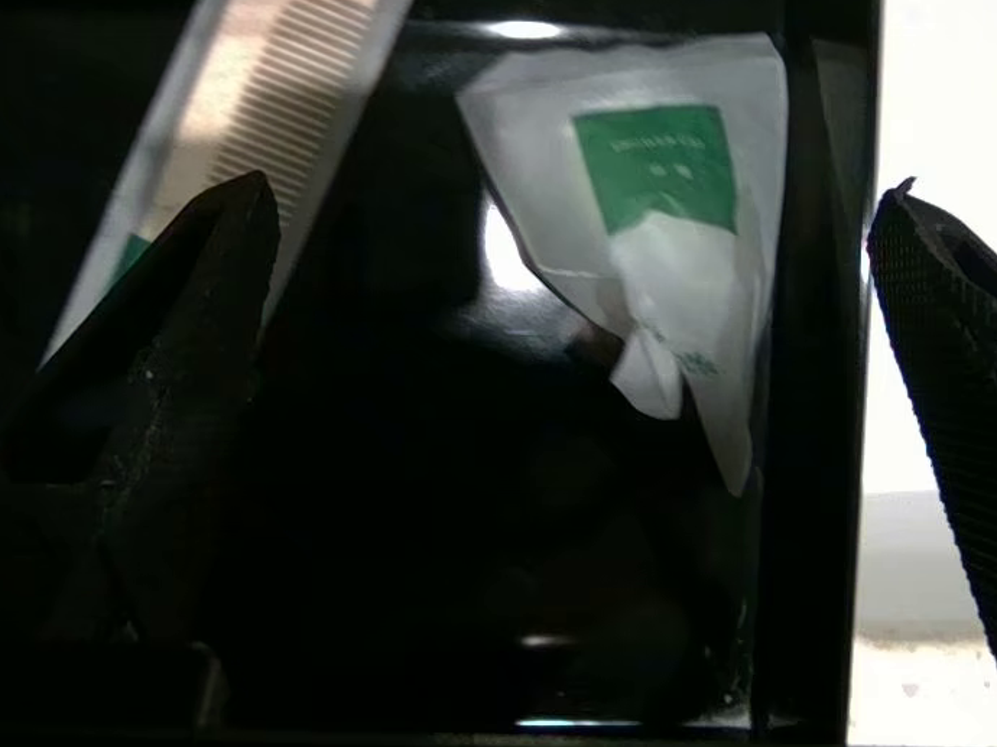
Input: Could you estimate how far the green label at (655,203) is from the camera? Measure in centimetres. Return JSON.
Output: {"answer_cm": 18}
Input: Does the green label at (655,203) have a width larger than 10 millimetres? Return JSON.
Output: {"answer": true}
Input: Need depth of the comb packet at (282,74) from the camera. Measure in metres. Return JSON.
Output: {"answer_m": 0.19}
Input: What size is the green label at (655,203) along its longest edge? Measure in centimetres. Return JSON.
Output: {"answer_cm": 3}
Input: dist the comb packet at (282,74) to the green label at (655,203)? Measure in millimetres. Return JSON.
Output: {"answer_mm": 81}
